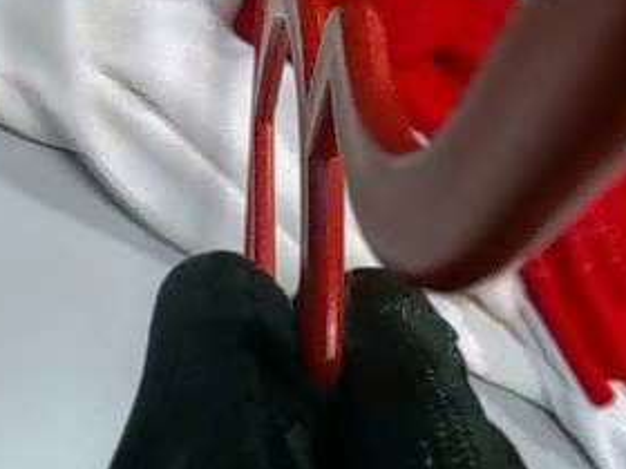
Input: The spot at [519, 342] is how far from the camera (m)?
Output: 0.364 m
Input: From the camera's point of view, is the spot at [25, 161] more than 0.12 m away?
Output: yes
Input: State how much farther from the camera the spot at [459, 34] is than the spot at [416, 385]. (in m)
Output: 0.331 m
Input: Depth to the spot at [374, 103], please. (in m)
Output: 0.072 m
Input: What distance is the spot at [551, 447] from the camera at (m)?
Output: 0.360 m
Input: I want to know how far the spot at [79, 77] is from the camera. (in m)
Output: 0.269 m
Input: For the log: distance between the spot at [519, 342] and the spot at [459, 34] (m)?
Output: 0.137 m
